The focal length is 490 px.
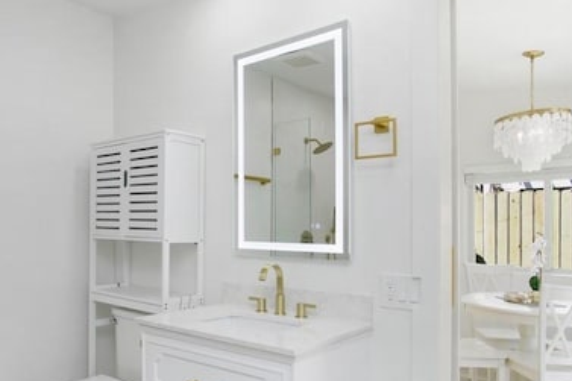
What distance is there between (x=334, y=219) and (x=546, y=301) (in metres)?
1.89

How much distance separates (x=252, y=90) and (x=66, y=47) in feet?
3.84

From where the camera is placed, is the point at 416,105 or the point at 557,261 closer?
the point at 416,105

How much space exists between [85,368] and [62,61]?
1760 mm

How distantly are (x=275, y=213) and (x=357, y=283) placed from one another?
0.51 meters

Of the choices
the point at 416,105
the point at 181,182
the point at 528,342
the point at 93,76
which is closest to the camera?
the point at 416,105

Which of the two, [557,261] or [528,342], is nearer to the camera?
[528,342]

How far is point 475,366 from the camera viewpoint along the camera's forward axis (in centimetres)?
348

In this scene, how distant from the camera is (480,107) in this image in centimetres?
499

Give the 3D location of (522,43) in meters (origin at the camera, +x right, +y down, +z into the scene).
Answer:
(1.53, -0.95, 3.53)

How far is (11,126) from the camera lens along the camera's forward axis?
8.00 feet

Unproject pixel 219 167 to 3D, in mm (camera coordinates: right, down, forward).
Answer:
(-343, -112, 2482)

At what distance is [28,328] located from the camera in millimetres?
2434

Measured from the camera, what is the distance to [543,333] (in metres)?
3.15

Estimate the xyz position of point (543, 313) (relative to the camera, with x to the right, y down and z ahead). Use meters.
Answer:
(1.56, 0.76, 3.17)

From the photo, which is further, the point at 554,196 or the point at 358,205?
the point at 554,196

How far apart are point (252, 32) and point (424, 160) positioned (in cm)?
106

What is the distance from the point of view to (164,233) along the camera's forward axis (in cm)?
230

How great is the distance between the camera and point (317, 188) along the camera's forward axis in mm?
2172

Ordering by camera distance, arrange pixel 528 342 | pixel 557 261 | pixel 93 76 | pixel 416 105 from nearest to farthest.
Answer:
pixel 416 105
pixel 93 76
pixel 528 342
pixel 557 261

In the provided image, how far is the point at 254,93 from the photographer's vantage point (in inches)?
94.2

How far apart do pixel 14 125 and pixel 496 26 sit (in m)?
2.87

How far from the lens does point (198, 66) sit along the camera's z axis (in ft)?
8.54
